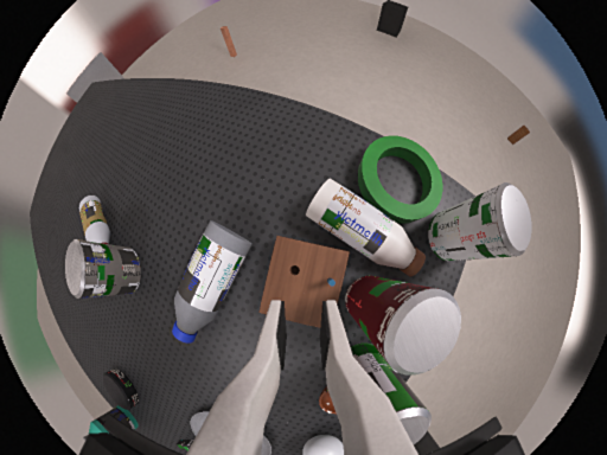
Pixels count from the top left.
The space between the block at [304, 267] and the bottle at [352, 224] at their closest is 6 mm.
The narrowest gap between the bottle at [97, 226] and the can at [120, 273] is 10 mm.
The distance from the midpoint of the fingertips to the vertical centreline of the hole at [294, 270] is 22 mm.
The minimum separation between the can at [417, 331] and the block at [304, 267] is 10 mm.
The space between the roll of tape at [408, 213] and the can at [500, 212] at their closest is 10 mm.
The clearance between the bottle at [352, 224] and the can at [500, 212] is 27 mm.
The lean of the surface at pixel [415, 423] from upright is 90°.
